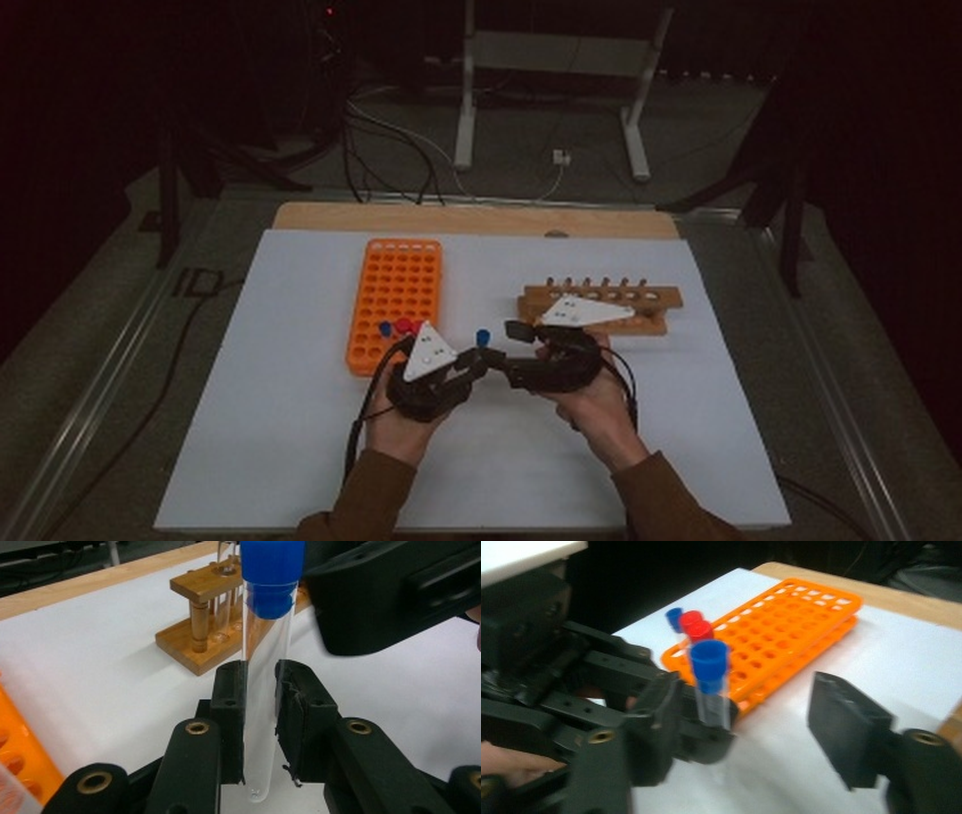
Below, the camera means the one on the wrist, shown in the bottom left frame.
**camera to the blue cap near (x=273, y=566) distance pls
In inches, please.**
Maybe 2.2 in.

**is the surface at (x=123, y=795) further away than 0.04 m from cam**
Yes.

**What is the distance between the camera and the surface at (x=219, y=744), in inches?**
Roughly 2.6 in.

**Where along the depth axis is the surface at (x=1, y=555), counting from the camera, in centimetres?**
Roughly 161.7 cm.

